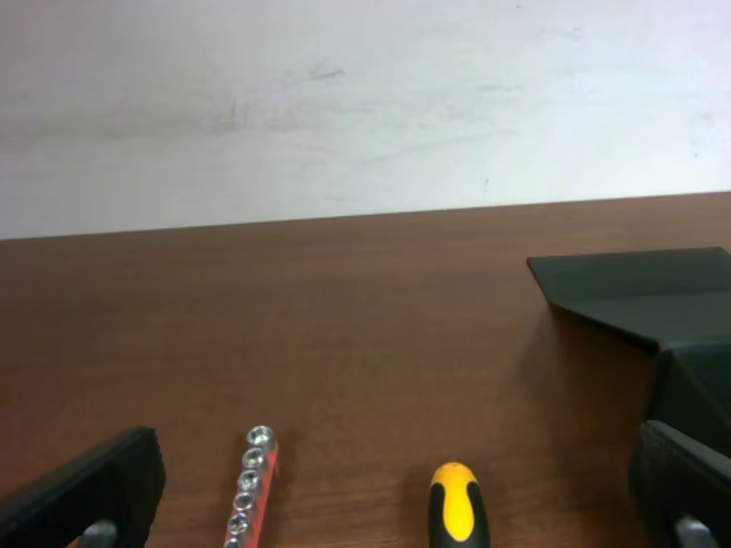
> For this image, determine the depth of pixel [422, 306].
Around 43.4 cm
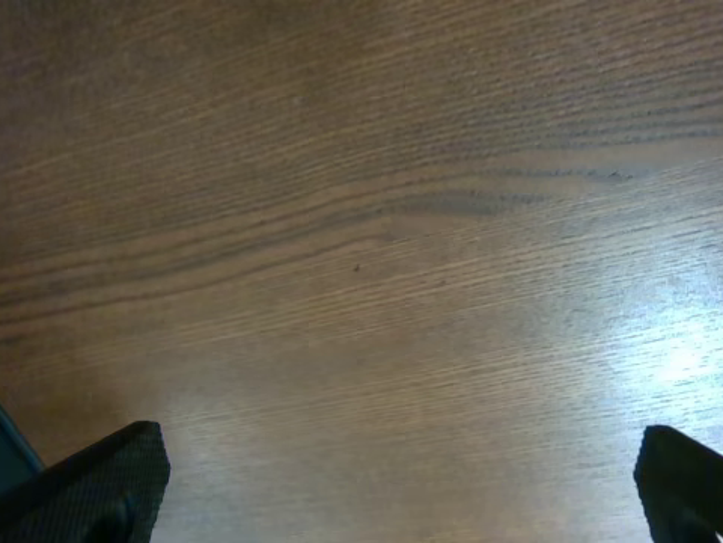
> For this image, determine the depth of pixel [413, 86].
Around 18.0 cm
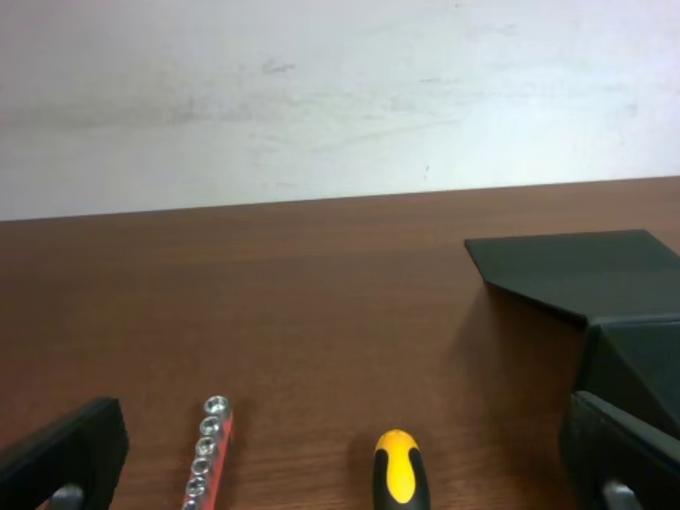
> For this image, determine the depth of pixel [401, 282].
Around 43.8 cm
